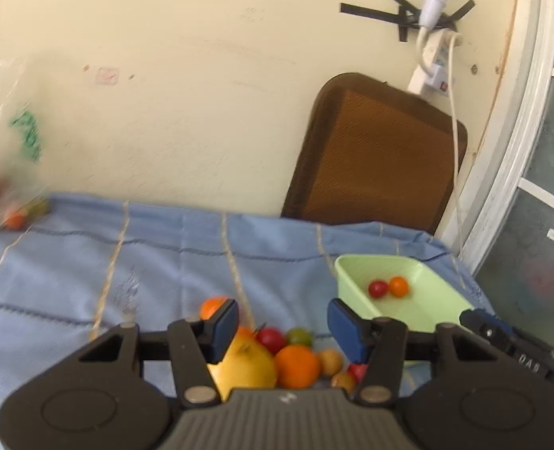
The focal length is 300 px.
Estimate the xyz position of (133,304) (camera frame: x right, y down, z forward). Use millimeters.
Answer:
(-147, 79, 270)

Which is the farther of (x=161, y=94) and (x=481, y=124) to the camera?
(x=481, y=124)

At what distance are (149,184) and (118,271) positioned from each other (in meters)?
0.18

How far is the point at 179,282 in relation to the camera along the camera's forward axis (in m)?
0.32

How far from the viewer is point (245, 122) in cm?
43.6

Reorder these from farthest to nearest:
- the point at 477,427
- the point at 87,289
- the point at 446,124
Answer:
the point at 446,124
the point at 87,289
the point at 477,427

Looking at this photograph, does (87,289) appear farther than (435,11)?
No

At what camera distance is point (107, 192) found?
0.43 m

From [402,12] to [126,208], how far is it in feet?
1.87

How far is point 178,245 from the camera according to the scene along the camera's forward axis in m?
0.40

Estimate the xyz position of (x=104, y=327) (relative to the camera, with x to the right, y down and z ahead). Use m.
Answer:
(-0.160, 0.092, 0.230)

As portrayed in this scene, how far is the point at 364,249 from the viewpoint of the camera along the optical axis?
1.673ft

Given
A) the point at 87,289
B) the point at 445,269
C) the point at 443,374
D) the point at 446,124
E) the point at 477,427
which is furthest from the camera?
the point at 445,269

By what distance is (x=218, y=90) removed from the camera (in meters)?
0.40

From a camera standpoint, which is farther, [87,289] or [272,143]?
[272,143]

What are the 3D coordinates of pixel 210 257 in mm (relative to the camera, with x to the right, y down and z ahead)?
(-91, 44, 397)

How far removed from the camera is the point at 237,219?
0.49 metres

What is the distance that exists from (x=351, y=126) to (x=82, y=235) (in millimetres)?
438

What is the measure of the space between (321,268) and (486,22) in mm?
661

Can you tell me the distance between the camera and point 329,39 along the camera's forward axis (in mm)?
399

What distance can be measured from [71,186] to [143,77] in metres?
0.21

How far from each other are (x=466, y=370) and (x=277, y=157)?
446 millimetres

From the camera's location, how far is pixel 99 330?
22.4 centimetres
